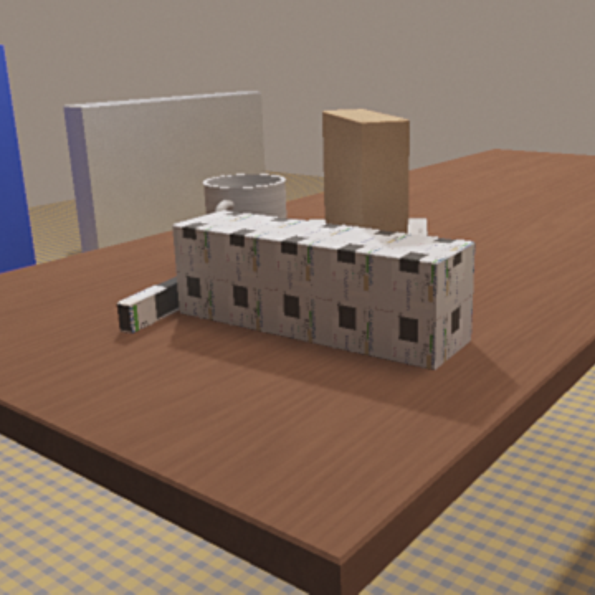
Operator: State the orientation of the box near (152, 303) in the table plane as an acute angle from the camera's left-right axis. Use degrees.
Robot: 62 degrees
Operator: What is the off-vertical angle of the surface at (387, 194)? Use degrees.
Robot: 0 degrees
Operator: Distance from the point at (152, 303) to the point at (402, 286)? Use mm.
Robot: 235 millimeters
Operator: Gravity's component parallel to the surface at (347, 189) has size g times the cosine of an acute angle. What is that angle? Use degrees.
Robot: 0 degrees
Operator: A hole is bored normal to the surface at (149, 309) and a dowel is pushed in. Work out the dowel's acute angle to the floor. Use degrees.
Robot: 0 degrees
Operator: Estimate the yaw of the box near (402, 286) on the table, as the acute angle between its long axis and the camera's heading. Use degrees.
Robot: 54 degrees
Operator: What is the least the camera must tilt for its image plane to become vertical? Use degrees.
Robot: 18 degrees
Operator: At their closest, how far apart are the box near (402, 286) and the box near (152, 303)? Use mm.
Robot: 6 millimeters
